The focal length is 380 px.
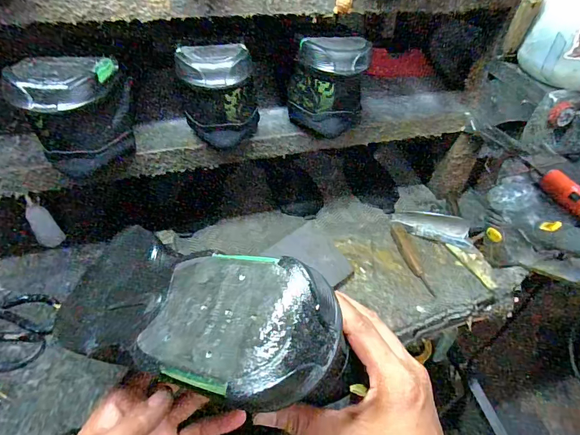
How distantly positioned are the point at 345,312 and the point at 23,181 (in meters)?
0.455

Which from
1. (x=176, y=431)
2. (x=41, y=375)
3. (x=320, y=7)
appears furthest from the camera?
(x=41, y=375)

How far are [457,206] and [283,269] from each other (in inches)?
23.68

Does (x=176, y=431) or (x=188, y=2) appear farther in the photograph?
(x=188, y=2)

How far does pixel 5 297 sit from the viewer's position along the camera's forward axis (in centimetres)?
59.0

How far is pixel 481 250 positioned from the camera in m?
0.681

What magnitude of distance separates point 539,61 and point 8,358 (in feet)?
2.580

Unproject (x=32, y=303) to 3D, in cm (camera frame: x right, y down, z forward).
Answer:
(-36.8, 12.4, 58.7)

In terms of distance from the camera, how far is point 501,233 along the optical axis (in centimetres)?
61.0

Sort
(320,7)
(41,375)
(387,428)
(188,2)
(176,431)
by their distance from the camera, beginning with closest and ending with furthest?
(387,428)
(176,431)
(188,2)
(320,7)
(41,375)

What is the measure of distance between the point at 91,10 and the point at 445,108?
0.500m

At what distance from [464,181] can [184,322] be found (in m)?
0.638

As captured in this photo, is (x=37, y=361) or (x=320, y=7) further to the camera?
(x=37, y=361)

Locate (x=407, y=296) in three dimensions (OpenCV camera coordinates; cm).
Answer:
(18.5, 12.2, 58.7)

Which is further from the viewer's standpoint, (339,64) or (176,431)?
(339,64)

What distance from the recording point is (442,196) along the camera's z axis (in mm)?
747

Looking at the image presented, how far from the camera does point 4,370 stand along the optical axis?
516 millimetres

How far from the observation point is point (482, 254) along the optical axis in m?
0.669

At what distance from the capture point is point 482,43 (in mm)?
537

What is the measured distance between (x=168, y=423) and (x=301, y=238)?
0.354 m

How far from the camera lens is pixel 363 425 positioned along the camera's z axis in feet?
0.803

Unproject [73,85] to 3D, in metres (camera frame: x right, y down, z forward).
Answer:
(-0.206, -0.127, 0.381)

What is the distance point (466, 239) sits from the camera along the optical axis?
25.59 inches
